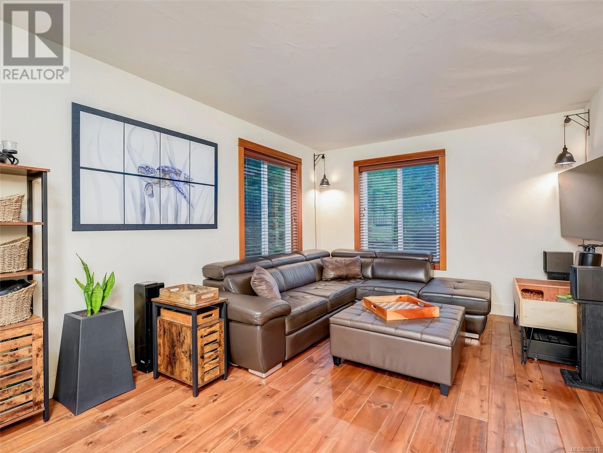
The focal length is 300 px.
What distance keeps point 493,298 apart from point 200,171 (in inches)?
163

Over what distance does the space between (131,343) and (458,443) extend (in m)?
2.62

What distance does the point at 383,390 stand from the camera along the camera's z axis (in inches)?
90.4

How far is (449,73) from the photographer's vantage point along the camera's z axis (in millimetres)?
2691

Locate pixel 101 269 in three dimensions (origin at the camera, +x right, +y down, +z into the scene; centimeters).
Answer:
(-163, 35, 245)

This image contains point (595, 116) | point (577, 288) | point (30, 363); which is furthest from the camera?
point (595, 116)

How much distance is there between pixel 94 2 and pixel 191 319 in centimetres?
211

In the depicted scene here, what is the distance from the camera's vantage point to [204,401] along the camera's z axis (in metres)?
2.16

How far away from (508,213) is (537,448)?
3.13 meters

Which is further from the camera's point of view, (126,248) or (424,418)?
(126,248)

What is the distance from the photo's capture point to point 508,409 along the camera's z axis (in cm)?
202

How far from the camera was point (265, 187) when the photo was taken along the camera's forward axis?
4.44 m

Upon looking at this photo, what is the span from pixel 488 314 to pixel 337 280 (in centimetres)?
190

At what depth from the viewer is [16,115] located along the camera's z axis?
80.3 inches

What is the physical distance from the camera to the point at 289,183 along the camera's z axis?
16.3 ft

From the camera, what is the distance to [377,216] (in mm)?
5109

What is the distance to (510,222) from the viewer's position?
4.02m

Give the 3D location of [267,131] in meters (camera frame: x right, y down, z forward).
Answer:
(-0.49, -1.36, 4.32)

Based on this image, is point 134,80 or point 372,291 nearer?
point 134,80

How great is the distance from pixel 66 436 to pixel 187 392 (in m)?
0.72

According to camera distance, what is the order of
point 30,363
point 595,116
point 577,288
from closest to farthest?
point 30,363 → point 577,288 → point 595,116

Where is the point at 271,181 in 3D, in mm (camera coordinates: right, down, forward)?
(-450, -682, 4574)
